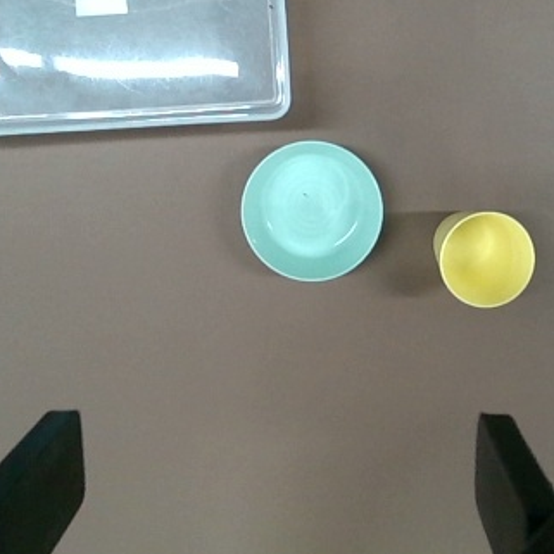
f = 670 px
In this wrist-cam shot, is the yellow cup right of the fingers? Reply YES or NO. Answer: YES
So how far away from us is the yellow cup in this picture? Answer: about 57.7 cm
